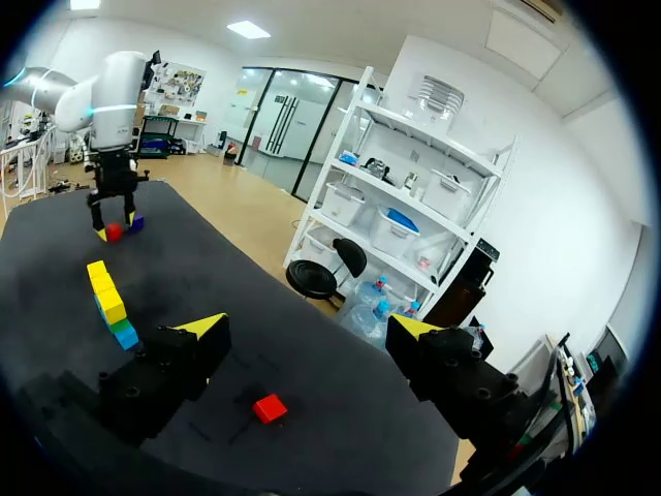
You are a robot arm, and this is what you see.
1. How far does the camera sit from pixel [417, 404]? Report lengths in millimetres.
The camera is 299 millimetres from pixel [417, 404].
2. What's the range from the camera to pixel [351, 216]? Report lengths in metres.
Approximately 1.517 metres.
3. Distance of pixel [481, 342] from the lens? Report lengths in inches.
Estimated at 47.1 inches.
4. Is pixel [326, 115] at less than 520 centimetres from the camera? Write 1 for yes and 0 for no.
1
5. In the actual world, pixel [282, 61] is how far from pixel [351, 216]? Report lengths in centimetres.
It's about 358.5 centimetres.
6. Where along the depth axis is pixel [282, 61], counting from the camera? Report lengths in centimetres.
Its depth is about 300.4 centimetres.
